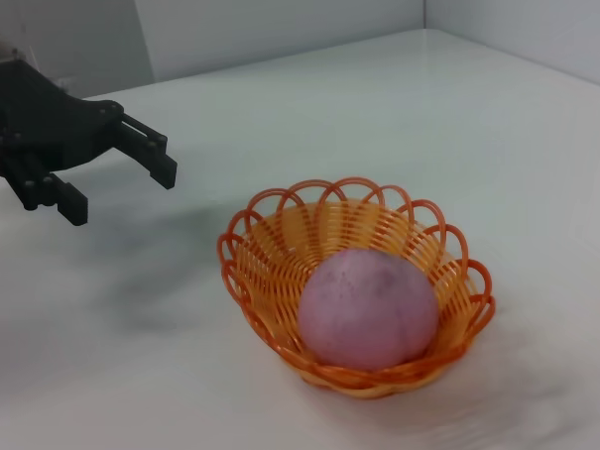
<question>Of the basket at (277, 240) and point (19, 231), which is a longer way from the camera?</question>
<answer>point (19, 231)</answer>
<question>Of point (586, 345) and point (492, 13), which is a longer way from the camera?</question>
<answer>point (492, 13)</answer>
<question>Of point (432, 169) and point (554, 230), which is a longer way from the camera?</question>
<answer>point (432, 169)</answer>
<question>Of point (174, 96) and point (546, 127), which is a longer way from the camera?</question>
<answer>point (174, 96)</answer>
